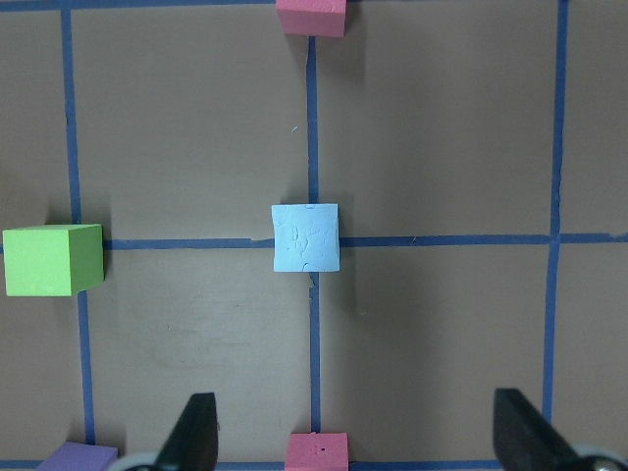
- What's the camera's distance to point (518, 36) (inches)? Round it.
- 17 in
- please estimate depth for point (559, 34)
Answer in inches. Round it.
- 17 in
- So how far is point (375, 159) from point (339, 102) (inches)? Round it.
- 3 in
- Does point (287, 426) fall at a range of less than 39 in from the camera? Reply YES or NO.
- YES
